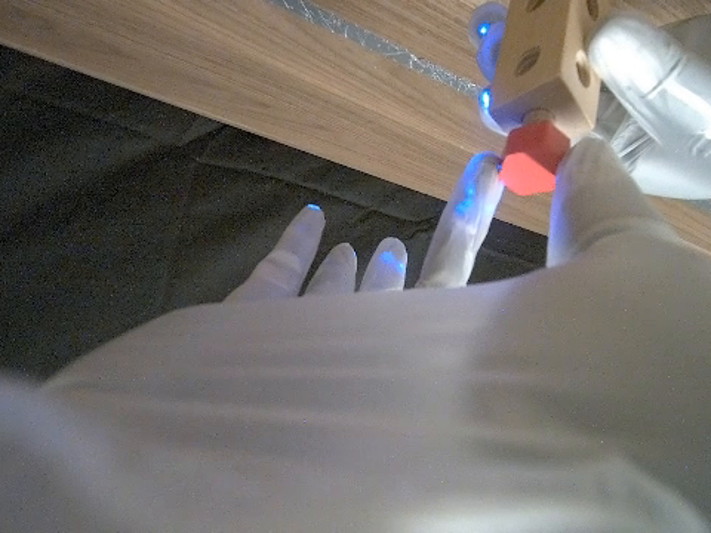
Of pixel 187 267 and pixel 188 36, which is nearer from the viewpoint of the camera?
pixel 188 36

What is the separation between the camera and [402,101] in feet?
1.240

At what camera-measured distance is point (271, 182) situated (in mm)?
532

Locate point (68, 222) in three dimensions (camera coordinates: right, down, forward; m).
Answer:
(-0.365, -0.051, 0.459)

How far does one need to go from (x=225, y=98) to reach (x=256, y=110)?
3.8 centimetres

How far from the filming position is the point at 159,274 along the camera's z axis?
0.484 meters

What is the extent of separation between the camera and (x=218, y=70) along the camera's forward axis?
15.62 inches

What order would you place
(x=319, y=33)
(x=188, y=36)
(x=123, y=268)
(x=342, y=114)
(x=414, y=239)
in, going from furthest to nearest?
(x=414, y=239) > (x=123, y=268) > (x=342, y=114) > (x=188, y=36) > (x=319, y=33)

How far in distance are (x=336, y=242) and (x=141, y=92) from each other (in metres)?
0.321

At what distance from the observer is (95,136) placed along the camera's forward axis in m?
0.469

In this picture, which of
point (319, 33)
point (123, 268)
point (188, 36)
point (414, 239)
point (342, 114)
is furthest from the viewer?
point (414, 239)

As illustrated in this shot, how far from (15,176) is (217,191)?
22.2 cm

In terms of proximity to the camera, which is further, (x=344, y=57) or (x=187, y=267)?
(x=187, y=267)

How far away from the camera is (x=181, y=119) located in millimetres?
497

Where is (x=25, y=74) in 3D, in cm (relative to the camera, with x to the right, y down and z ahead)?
(-40.1, -21.7, 45.0)

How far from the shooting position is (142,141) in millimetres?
484

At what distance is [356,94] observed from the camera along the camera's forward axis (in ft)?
1.255

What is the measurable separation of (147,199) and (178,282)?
0.368 feet

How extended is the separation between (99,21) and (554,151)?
1.486 feet

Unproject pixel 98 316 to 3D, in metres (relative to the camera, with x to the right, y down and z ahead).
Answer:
(-0.334, 0.061, 0.461)

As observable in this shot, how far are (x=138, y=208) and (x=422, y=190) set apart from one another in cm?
43.8

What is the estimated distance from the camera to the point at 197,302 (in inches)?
19.52

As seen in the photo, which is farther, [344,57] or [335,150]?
[335,150]
